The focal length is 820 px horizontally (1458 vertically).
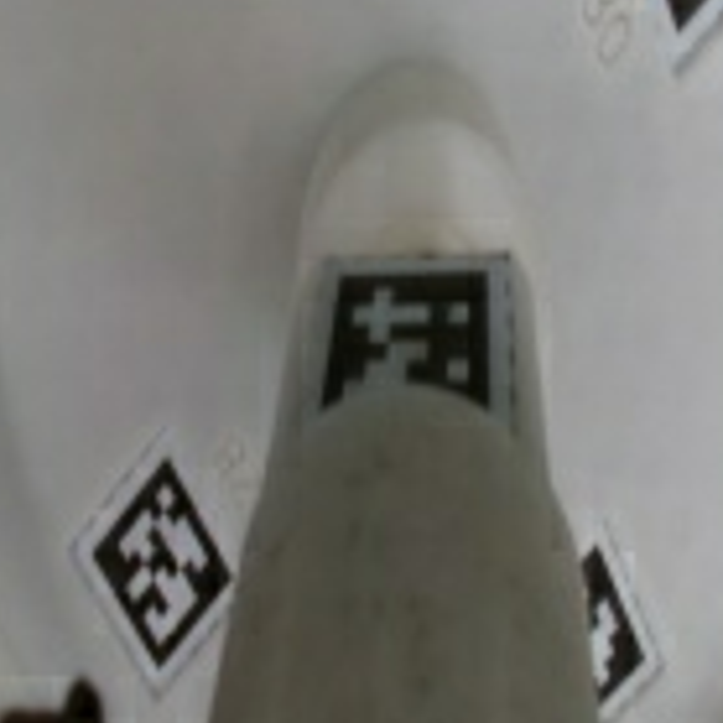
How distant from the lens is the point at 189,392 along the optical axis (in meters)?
0.17

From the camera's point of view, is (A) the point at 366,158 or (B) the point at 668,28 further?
(B) the point at 668,28

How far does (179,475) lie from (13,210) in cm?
4.3

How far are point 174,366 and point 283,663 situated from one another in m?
0.09

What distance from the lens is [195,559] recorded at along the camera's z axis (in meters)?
0.18

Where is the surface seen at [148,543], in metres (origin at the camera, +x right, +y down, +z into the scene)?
(-0.045, 0.021, 0.175)

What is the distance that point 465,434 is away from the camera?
0.09 meters

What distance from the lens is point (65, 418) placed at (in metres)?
0.17

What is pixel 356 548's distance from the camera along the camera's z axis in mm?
82

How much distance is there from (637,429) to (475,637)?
0.348 feet

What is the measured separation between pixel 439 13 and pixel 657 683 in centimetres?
9.9

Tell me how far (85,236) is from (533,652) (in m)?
0.11

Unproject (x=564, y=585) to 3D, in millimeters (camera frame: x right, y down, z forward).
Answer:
(21, 13, 86)

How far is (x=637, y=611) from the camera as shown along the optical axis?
18.0cm

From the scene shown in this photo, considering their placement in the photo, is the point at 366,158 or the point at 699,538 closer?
the point at 366,158

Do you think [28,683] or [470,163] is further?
[28,683]

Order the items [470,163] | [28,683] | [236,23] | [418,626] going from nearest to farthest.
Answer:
[418,626]
[470,163]
[236,23]
[28,683]

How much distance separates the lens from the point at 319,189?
144 millimetres

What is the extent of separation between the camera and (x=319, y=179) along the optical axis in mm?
147

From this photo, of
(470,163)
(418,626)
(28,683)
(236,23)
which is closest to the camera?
(418,626)

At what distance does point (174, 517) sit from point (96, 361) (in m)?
0.02

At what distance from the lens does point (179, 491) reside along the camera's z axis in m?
0.17

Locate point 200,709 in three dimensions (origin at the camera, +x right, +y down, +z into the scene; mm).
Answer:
(-35, 43, 183)
